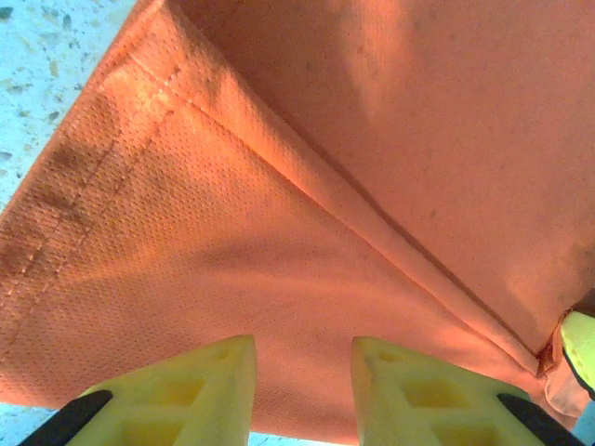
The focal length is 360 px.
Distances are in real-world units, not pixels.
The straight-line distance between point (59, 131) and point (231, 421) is 77 mm.
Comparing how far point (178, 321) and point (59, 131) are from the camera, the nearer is point (59, 131).
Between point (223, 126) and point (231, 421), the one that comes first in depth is point (231, 421).
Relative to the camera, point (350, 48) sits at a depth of 116 mm.
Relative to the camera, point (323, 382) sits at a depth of 177 mm.
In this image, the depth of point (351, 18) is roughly 112 mm.
